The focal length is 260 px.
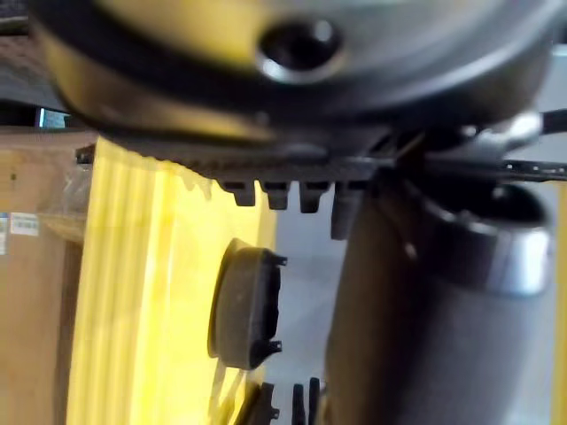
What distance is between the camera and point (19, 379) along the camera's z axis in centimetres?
39.5

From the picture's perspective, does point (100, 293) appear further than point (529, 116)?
Yes

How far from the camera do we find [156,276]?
0.584 feet

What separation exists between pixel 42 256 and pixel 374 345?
47.3cm

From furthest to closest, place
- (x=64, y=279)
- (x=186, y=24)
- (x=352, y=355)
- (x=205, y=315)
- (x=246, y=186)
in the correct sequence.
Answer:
(x=64, y=279) > (x=205, y=315) > (x=246, y=186) > (x=352, y=355) > (x=186, y=24)

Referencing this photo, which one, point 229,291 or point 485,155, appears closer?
point 485,155

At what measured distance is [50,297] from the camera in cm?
36.7

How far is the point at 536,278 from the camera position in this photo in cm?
4.1

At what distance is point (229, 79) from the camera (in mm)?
42

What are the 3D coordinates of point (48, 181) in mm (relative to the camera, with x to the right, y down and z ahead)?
(-327, -60, 352)

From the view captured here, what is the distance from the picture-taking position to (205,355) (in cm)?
27.3

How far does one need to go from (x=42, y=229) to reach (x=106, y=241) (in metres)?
0.295

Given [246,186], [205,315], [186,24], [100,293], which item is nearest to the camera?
[186,24]

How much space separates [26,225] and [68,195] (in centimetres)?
8.7

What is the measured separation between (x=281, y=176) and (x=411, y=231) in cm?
4.4

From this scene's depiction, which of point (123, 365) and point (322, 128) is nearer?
point (322, 128)

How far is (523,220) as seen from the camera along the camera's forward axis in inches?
1.72

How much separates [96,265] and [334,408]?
0.551 feet

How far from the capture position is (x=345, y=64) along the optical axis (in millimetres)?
40

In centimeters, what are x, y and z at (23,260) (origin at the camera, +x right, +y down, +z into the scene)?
(-37.8, 4.7, 36.7)

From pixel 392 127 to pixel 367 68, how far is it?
1.1 centimetres

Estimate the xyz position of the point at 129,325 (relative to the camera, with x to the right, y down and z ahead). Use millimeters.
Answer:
(-106, 63, 171)

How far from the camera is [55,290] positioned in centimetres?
36.5
